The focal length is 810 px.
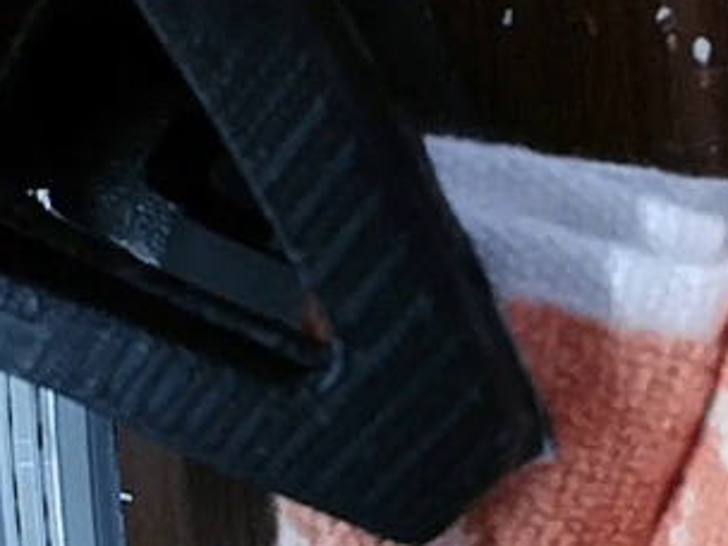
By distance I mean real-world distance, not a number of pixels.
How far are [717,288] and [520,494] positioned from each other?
2.5 centimetres

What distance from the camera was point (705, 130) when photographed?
0.259 feet

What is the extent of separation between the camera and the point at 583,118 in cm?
9.1

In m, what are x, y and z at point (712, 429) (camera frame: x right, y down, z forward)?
(0.032, 0.014, 0.069)

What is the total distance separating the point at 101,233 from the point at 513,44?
58 mm

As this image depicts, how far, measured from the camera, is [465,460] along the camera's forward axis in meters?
0.06

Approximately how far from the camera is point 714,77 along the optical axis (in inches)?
3.07

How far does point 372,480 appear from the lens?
0.06m

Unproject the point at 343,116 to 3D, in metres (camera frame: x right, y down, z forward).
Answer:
(-0.001, -0.011, 0.057)

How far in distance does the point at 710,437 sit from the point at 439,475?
27mm

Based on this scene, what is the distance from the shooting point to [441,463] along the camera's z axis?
0.06 metres

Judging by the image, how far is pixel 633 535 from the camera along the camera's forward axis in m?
0.07

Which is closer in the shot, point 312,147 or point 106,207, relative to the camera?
point 312,147

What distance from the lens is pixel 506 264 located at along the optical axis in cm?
6.5

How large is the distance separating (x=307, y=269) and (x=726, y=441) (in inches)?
1.60

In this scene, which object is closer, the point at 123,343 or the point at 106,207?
the point at 123,343

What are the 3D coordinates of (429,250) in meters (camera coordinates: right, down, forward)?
(0.005, -0.002, 0.057)

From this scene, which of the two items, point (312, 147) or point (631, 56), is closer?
point (312, 147)

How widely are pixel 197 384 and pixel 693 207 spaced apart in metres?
0.05

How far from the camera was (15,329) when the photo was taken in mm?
63

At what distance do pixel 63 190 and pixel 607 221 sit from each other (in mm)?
72
